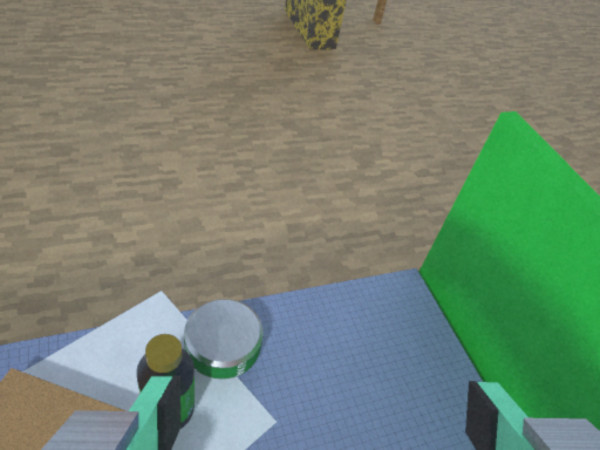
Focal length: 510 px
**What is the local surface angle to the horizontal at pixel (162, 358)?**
1 deg

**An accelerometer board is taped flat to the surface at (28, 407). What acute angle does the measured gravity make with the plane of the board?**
90 deg

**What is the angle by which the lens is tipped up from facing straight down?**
44 deg

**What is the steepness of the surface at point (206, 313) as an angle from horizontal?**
1 deg

